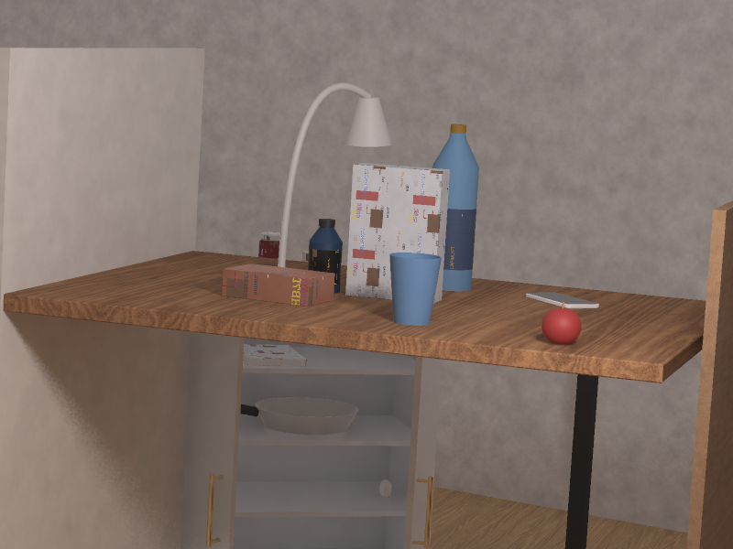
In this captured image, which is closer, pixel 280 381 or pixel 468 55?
pixel 280 381

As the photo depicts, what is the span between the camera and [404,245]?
3.824 meters

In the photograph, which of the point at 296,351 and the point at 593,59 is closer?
the point at 296,351

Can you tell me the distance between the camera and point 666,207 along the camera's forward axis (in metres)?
6.189

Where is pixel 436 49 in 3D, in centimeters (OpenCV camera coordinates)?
(21.4, -68.8, 652.5)

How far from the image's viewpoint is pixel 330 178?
675.0 centimetres

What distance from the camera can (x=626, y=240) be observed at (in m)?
6.260

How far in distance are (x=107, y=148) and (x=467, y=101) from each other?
264.9 centimetres

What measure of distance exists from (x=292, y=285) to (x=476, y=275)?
285.2 cm

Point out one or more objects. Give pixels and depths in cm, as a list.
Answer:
- cup [413, 286]: 352.8 cm
- box [394, 223]: 382.5 cm

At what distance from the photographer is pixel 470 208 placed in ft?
13.149

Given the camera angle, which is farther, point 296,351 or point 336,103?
point 336,103

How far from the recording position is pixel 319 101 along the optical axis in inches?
157.37

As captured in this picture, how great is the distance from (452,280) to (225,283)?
482 mm

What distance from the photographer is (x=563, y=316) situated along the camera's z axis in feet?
11.162

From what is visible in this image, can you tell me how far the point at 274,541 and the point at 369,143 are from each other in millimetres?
1379

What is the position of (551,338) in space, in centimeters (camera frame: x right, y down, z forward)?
(29.5, 10.2, 341.1)

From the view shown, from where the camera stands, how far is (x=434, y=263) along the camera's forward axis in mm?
3533
